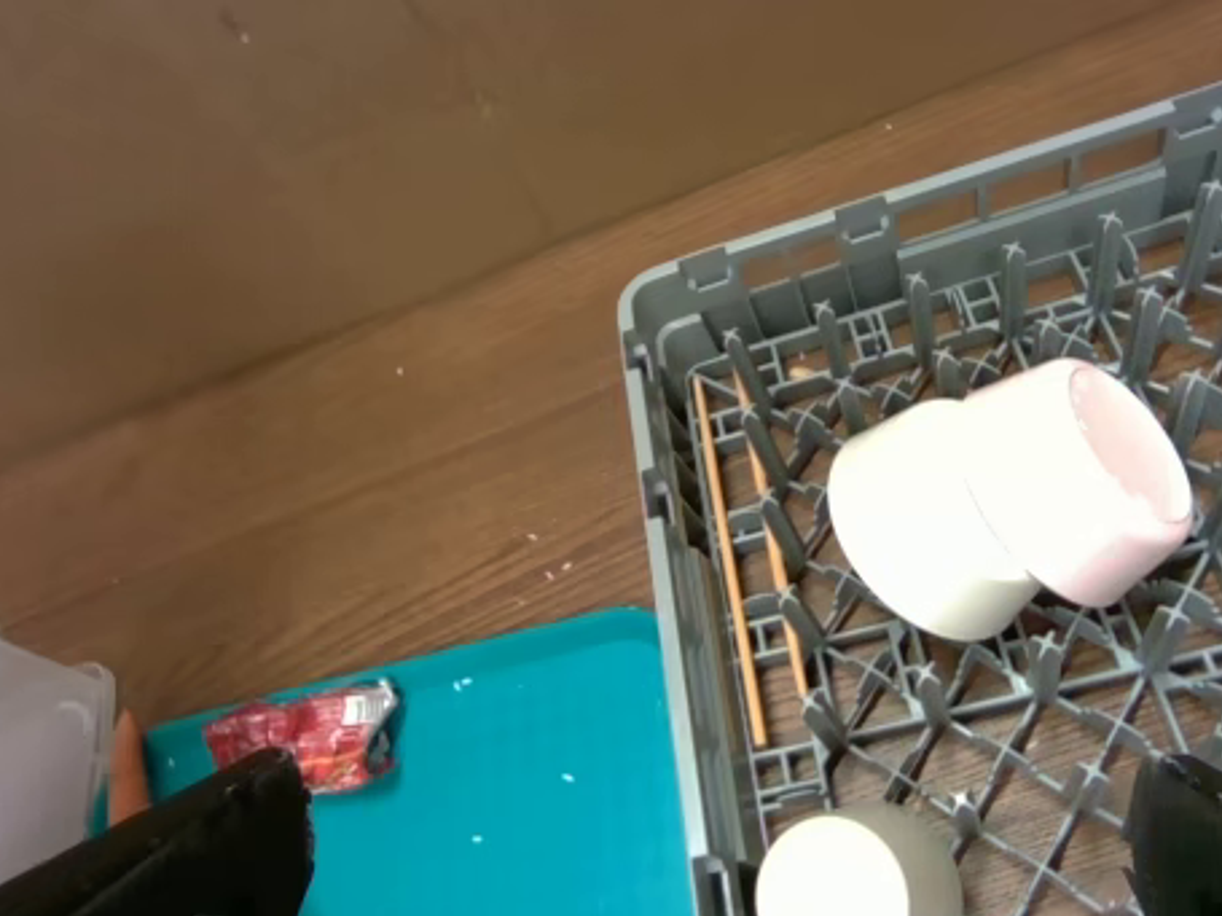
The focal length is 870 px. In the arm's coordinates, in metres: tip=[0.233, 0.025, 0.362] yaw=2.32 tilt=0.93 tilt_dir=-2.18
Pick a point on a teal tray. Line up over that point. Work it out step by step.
Teal tray: at (503, 855)
Spot straight below the gripper: (909, 891)
Offset right in the image ≈ -0.230 m
Offset up in the image ≈ 0.023 m
Image right, in the arm's axes = (cos(yaw), sin(yaw)) = (cos(2.32), sin(2.32)) = (-0.681, 0.732)
Image up, in the arm's axes = (-sin(yaw), cos(yaw)) = (-0.732, -0.681)
Move = offset right * image right + offset up * image up = -0.230 * (-0.681, 0.732) + 0.023 * (-0.732, -0.681) = (0.140, -0.184) m
New position = tip + move = (0.233, 0.025) + (0.140, -0.184) = (0.373, -0.159) m
Length of the move = sqrt(0.140^2 + (-0.184)^2) = 0.231 m
Lined up before the move (within 0.02 m)? 0.231 >= 0.02, so no
